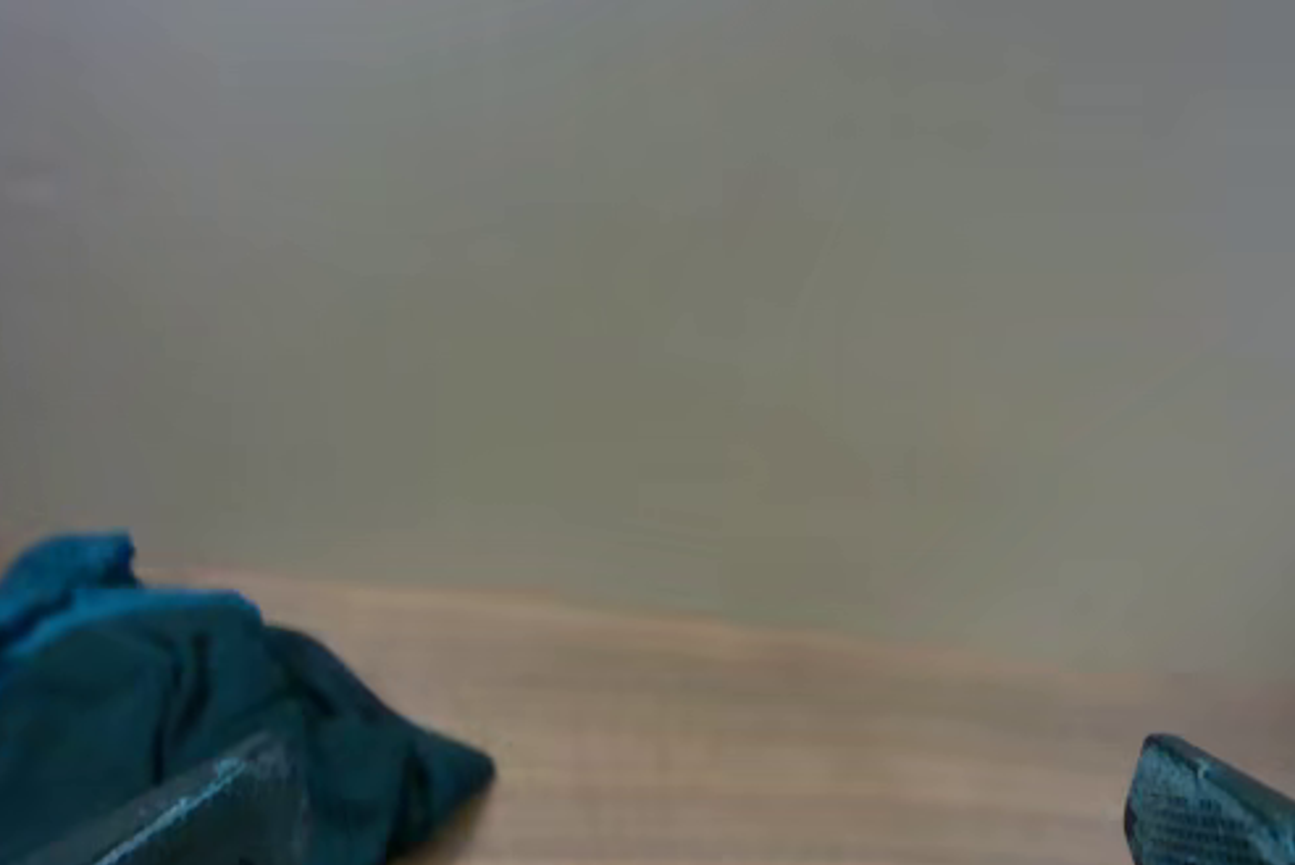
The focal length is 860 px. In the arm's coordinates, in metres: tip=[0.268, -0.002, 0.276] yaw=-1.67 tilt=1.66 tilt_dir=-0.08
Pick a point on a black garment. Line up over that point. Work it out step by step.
Black garment: pixel (172, 682)
Going straight down, the gripper lands: below the picture
Gap right in the picture ≈ -0.211 m
Gap up in the picture ≈ 0.236 m
Picture right, in the arm's axes = (cos(yaw), sin(yaw)) = (cos(-1.67), sin(-1.67)) = (-0.099, -0.995)
Picture up, in the arm's axes = (-sin(yaw), cos(yaw)) = (0.995, -0.099)
Move = gap right · picture right + gap up · picture up = -0.211 · (-0.099, -0.995) + 0.236 · (0.995, -0.099) = (0.256, 0.187) m
Target = tip + move = (0.268, -0.002) + (0.256, 0.187) = (0.524, 0.185) m
Length of the move = √(0.256² + 0.187²) = 0.317 m
Lined up to begin with (within 0.02 m)? 0.317 ≥ 0.02, so no
